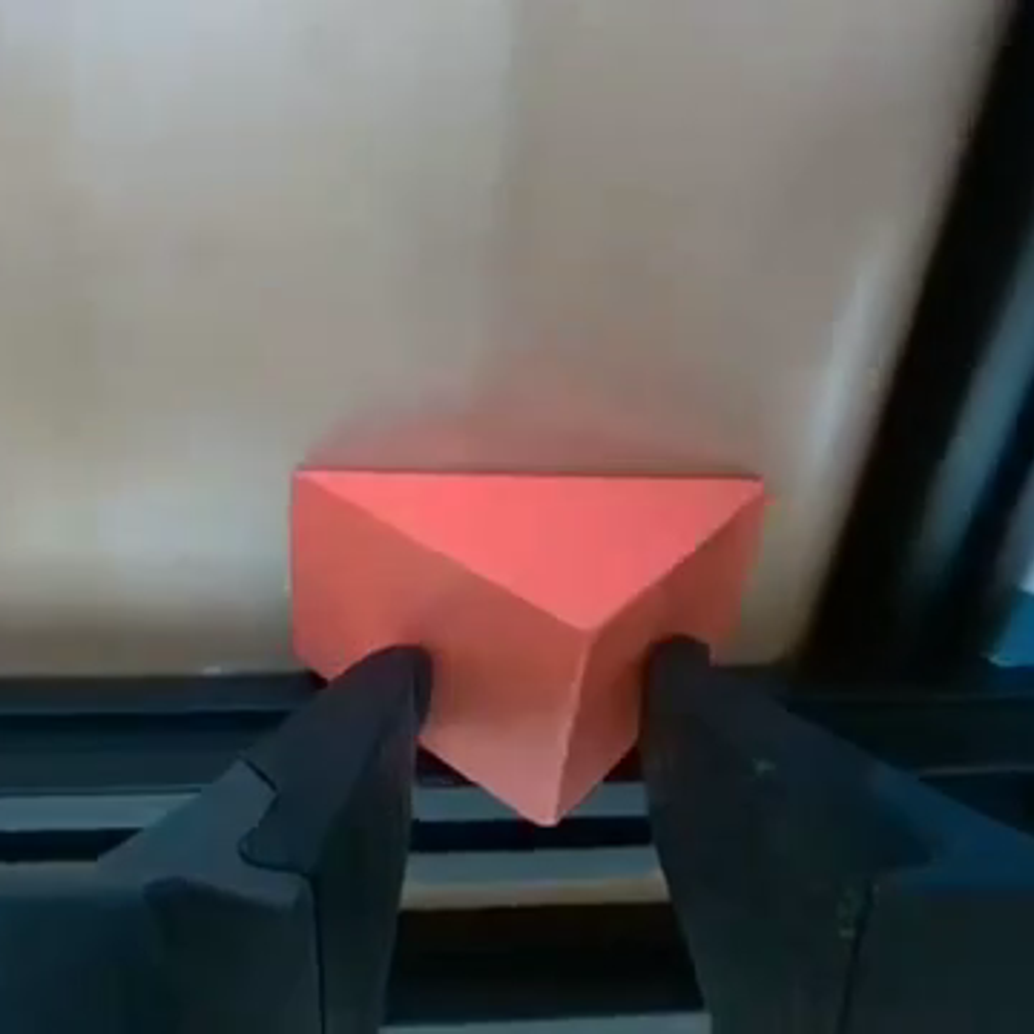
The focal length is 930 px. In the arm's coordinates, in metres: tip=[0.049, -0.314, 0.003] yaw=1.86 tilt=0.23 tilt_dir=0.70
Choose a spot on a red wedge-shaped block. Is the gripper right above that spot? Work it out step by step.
Red wedge-shaped block: at (524, 621)
Going straight down, the gripper lands at: (513, 685)
Gap right in the picture ≈ 0.000 m
Gap up in the picture ≈ 0.014 m
Picture right, in the arm's axes = (cos(yaw), sin(yaw)) = (cos(1.86), sin(1.86)) = (-0.285, 0.958)
Picture up, in the arm's axes = (-sin(yaw), cos(yaw)) = (-0.958, -0.285)
Move = gap right × picture right + gap up × picture up = 0.000 × (-0.285, 0.958) + 0.014 × (-0.958, -0.285) = (-0.013, -0.004) m
New position = tip + move = (0.049, -0.314) + (-0.013, -0.004) = (0.036, -0.318) m
Length of the move = √((-0.013)² + (-0.004)²) = 0.014 m
Lined up (within 0.02 m)? 0.014 < 0.02, so yes
